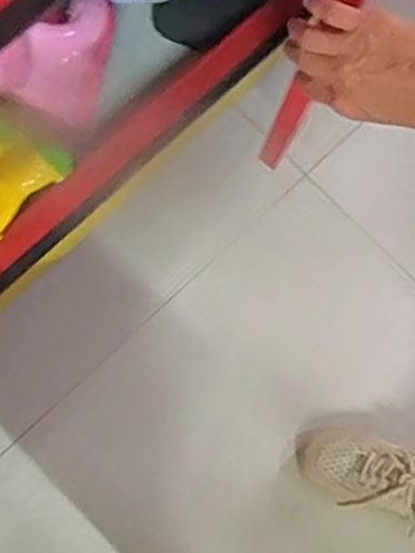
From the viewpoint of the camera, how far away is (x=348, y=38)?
0.470 m

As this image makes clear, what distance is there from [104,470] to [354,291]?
44.2cm

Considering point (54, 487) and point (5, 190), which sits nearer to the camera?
point (5, 190)

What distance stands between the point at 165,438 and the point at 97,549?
0.170 metres

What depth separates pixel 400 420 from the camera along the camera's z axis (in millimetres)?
1015

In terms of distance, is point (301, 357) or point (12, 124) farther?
point (301, 357)

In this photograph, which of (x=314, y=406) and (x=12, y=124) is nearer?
(x=12, y=124)

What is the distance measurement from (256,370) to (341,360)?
0.405ft

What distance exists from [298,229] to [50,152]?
0.424m

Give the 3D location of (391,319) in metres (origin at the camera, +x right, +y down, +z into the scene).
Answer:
(0.266, 0.062, 1.043)

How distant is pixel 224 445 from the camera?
997mm

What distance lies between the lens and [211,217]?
3.410ft

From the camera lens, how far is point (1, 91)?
75.3 centimetres

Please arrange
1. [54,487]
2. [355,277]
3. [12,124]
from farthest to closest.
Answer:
[355,277] → [54,487] → [12,124]

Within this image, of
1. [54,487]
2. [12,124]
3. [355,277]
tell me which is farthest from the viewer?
[355,277]

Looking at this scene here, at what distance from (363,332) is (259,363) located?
161 millimetres

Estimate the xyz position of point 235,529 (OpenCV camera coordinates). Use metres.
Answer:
(0.038, 0.350, 0.984)

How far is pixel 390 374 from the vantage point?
1030 mm

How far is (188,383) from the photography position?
3.288 feet

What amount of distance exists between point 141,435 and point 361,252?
0.416 meters

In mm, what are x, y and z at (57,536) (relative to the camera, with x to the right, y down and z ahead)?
(-199, 345, 927)

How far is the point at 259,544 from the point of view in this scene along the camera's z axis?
0.987m

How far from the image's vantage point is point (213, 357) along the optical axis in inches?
39.83
